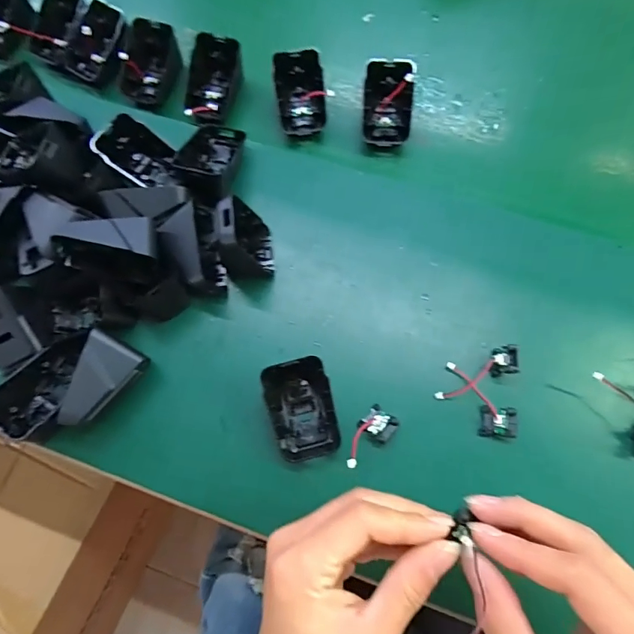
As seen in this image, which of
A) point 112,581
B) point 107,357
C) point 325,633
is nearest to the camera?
point 325,633

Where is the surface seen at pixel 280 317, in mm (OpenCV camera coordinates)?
(-29, 0, 347)

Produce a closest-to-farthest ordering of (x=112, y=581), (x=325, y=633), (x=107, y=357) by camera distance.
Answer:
(x=325, y=633)
(x=107, y=357)
(x=112, y=581)

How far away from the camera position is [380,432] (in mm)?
312

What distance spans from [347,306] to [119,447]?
0.656 feet

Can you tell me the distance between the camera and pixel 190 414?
0.328 meters

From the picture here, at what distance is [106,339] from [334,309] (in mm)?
166

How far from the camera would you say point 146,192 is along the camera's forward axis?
339mm

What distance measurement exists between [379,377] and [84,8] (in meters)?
0.430

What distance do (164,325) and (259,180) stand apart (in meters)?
0.149

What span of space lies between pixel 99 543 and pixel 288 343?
529 mm

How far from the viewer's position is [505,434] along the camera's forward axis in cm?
30.7

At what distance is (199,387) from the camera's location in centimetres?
33.3

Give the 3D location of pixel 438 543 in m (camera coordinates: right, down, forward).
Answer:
(0.059, 0.110, 0.213)

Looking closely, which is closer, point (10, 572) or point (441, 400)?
point (441, 400)

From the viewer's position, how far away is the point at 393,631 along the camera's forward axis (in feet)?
0.664

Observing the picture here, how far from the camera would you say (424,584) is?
0.683ft

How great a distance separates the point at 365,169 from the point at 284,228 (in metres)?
0.093

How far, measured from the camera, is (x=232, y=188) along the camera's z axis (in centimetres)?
37.6

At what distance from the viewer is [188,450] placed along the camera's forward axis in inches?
12.54

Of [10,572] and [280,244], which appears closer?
[280,244]

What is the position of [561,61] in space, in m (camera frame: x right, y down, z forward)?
(0.436, -0.456, 0.781)

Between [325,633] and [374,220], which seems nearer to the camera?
[325,633]
